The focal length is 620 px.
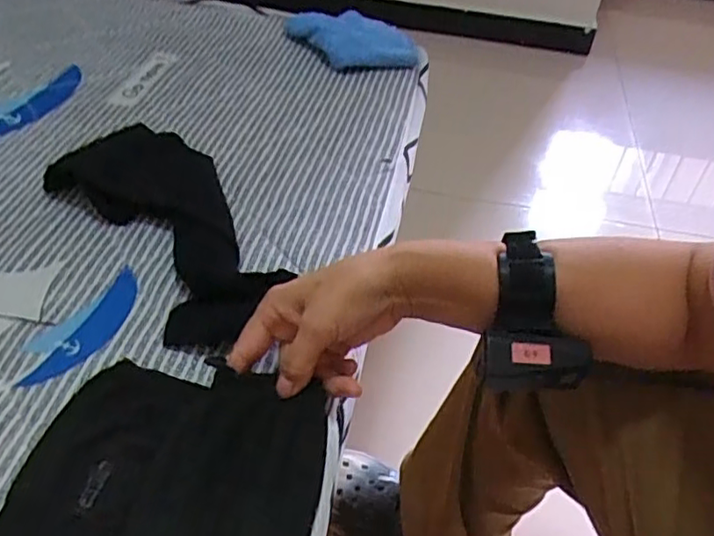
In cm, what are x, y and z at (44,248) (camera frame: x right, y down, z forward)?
(-25.4, -1.6, 50.5)

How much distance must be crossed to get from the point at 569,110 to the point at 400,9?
2.445ft

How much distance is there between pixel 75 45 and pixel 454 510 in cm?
70.0

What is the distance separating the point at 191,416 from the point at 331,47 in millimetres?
531

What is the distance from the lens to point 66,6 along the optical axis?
2.798ft

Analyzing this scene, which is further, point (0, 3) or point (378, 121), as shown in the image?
point (0, 3)

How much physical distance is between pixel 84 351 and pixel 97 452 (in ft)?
0.274

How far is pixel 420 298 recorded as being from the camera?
401 mm

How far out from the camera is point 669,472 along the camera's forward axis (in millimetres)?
410

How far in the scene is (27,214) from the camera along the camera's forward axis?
539 millimetres

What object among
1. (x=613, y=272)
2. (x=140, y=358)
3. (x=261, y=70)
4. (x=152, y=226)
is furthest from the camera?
(x=261, y=70)

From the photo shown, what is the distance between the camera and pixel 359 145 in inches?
25.46

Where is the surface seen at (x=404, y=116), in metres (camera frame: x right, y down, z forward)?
(0.053, -0.169, 0.686)

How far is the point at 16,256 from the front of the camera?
498 millimetres

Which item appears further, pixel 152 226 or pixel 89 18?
pixel 89 18

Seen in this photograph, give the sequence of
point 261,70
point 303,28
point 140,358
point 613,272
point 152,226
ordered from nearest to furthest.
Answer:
point 613,272 < point 140,358 < point 152,226 < point 261,70 < point 303,28

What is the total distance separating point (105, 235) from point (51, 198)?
0.260ft

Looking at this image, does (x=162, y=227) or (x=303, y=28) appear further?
(x=303, y=28)

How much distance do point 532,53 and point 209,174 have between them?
1790mm

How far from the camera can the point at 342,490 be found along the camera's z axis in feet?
2.474

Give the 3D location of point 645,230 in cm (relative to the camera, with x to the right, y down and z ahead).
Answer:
(63.7, -8.2, 135.5)

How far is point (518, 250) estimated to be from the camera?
1.307 feet

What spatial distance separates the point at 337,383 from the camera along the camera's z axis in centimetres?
39.1
